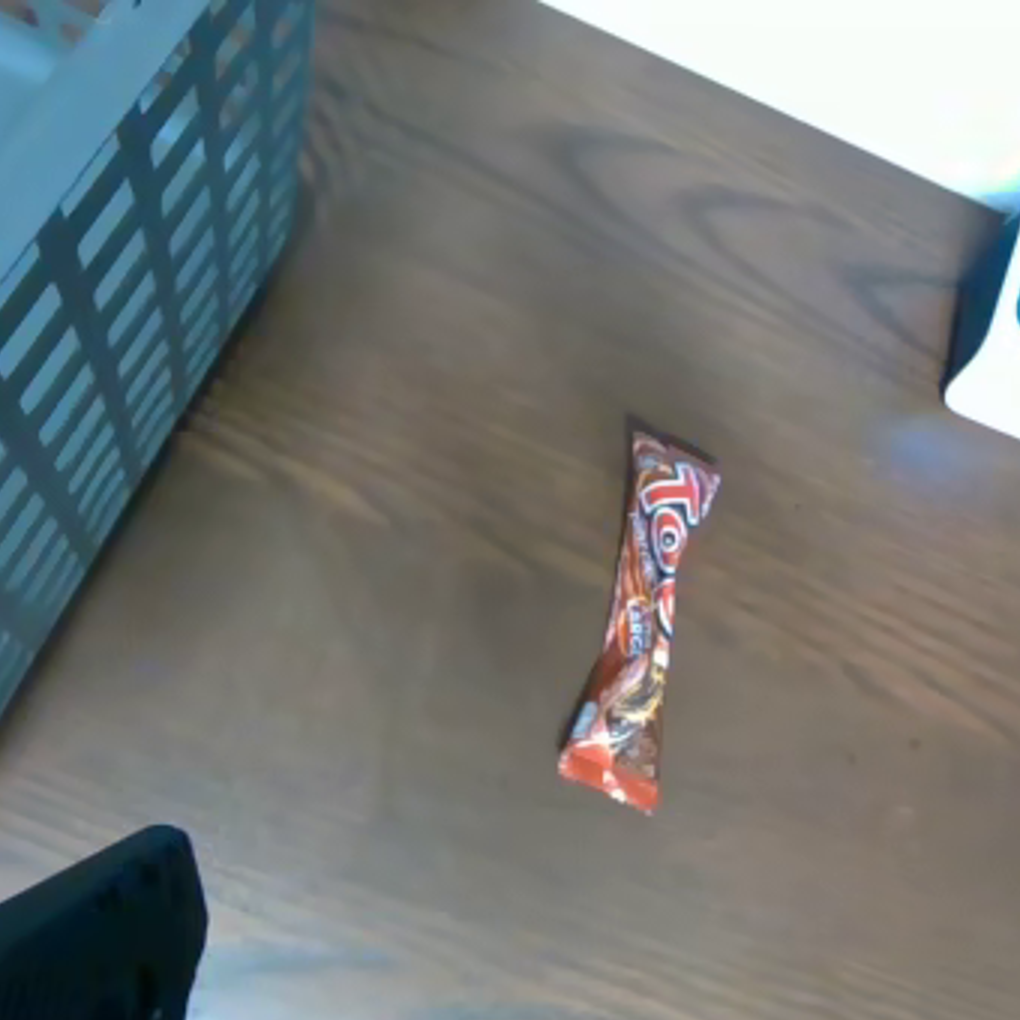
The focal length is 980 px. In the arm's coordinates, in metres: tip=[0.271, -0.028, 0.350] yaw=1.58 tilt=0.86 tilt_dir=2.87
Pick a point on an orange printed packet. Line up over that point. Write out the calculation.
Orange printed packet: at (607, 760)
Spot straight below the gripper: (394, 894)
Gap right in the image ≈ 0.090 m
Gap up in the image ≈ 0.060 m
Image right, in the arm's axes = (cos(yaw), sin(yaw)) = (cos(1.58), sin(1.58)) = (-0.009, 1.000)
Image up, in the arm's axes = (-sin(yaw), cos(yaw)) = (-1.000, -0.009)
Move = gap right · image right + gap up · image up = 0.090 · (-0.009, 1.000) + 0.060 · (-1.000, -0.009) = (-0.061, 0.089) m
Target = tip + move = (0.271, -0.028) + (-0.061, 0.089) = (0.210, 0.061) m
Distance to move = √((-0.061)² + 0.089²) = 0.108 m
Already lined up (within 0.02 m)? 0.108 ≥ 0.02, so no
